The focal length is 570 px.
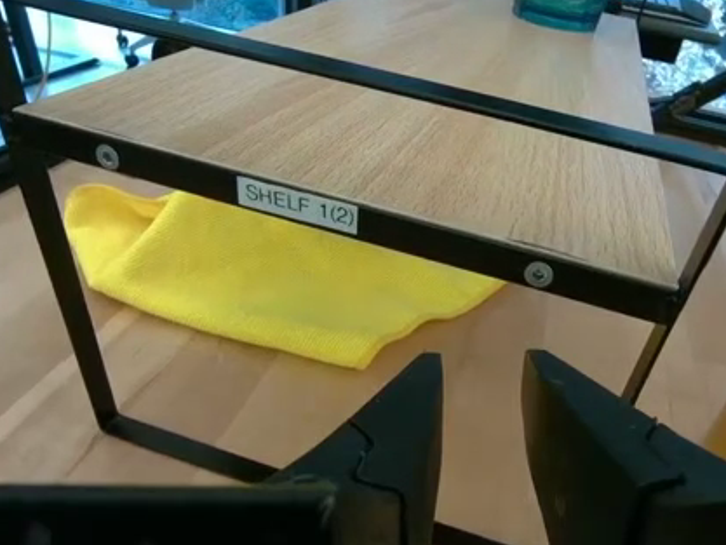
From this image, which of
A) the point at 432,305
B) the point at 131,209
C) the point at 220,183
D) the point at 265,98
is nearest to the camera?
the point at 220,183

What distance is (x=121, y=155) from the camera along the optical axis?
16.8 cm

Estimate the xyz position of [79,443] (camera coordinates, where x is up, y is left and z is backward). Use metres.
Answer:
(-0.072, 0.118, -0.250)

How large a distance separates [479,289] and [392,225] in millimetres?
208

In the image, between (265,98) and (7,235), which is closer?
(265,98)

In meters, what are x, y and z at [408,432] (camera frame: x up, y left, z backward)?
(-0.020, -0.006, -0.071)

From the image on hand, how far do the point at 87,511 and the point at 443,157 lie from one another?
151 mm

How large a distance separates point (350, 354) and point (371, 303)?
0.041 metres

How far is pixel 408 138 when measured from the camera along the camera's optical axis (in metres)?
0.181

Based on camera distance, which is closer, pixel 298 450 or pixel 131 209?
pixel 298 450

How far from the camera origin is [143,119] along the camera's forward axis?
0.581 feet

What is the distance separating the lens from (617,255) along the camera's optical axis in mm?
135

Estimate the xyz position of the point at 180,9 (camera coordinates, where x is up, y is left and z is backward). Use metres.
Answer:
(1.074, 0.736, -2.416)

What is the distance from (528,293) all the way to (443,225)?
0.236 meters

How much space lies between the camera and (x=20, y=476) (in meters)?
0.236

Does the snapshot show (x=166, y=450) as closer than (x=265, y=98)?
No

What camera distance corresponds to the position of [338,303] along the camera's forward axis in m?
0.320

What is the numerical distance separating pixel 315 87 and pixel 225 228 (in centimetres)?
14.6

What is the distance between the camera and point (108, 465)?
0.242m

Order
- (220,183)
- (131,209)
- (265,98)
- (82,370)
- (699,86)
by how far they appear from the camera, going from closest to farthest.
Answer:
(220,183) < (265,98) < (82,370) < (131,209) < (699,86)

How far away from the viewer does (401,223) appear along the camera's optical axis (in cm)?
14.4

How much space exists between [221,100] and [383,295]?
164 millimetres

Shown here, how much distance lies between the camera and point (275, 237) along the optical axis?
34.7cm
